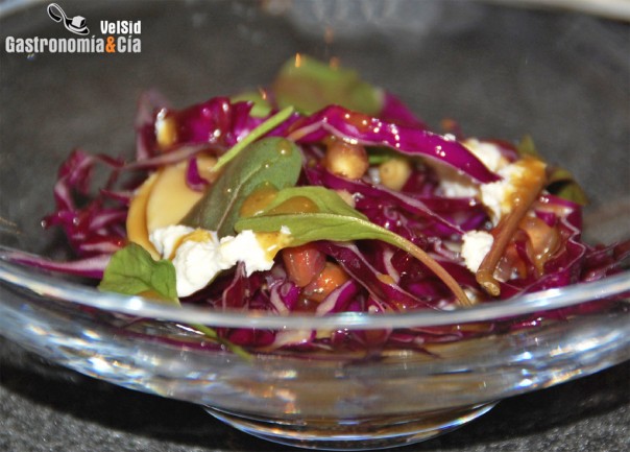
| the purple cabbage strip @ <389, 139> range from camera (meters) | 0.426 |
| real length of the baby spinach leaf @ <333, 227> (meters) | 0.065 |
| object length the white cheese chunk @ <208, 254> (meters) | 0.031 |
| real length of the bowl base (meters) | 0.076 |
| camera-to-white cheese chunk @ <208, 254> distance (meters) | 0.384 |
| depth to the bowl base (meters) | 0.379 |
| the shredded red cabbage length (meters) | 0.169 |
